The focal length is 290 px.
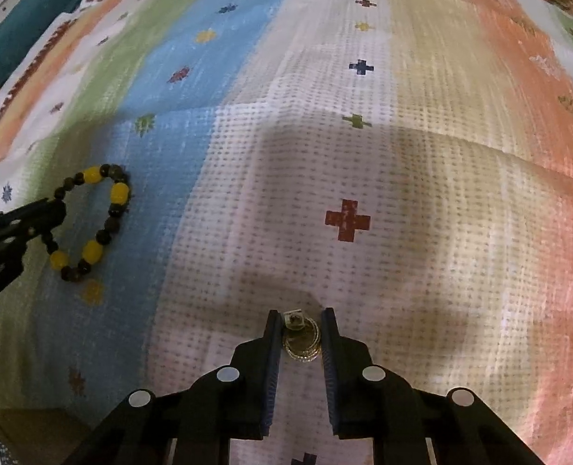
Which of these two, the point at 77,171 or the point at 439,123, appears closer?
the point at 439,123

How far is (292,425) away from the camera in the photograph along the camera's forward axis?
0.101 m

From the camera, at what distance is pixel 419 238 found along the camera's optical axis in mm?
119

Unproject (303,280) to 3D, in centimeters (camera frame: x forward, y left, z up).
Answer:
(12.2, -0.7, -2.0)

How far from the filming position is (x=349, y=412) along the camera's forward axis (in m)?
0.063

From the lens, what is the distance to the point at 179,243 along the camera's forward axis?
0.460 feet

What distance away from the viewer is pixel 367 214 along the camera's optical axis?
0.415 feet

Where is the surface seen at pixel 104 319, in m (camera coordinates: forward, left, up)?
(0.135, 0.104, -0.047)

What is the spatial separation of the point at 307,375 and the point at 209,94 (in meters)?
0.177

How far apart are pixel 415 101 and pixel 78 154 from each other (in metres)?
0.250

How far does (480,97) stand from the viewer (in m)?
0.144

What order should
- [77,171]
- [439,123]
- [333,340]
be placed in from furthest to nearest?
[77,171]
[439,123]
[333,340]

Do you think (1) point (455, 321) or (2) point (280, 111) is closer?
(1) point (455, 321)

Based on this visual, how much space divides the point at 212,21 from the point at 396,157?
233 millimetres

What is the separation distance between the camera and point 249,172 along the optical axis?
14.6 cm

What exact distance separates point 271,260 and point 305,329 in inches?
1.33

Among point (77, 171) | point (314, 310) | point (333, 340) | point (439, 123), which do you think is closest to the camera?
point (333, 340)

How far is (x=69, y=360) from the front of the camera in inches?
5.08

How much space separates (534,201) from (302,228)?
0.130 meters

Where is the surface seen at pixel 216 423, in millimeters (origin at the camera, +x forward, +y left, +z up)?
(57, 18, -45)

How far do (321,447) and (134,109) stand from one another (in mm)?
247

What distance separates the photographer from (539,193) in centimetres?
11.5

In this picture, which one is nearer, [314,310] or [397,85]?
[314,310]
